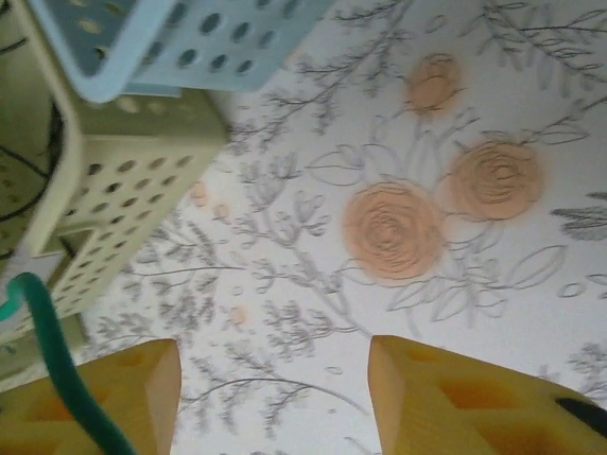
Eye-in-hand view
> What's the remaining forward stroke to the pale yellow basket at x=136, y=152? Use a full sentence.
In the gripper's forward direction, the gap from the tips to the pale yellow basket at x=136, y=152 measures 8.6cm.
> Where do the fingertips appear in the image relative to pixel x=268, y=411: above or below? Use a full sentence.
The fingertips appear above pixel x=268, y=411 in the image.
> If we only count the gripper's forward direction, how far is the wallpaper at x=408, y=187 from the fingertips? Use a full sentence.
The wallpaper at x=408, y=187 lies ahead of the gripper tips, along the gripper axis, by 7.2cm.
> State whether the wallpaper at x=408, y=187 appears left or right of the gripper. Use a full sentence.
Horizontally, the wallpaper at x=408, y=187 is offset from the gripper to the right.
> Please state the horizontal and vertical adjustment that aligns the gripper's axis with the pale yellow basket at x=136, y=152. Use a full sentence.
The alignment correction needed for the pale yellow basket at x=136, y=152 in the tool frame is 5.3cm to the left and 2.0cm up.
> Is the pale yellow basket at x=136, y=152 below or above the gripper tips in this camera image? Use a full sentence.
The pale yellow basket at x=136, y=152 appears above the gripper tips in the camera image.
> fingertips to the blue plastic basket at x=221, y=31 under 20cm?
yes
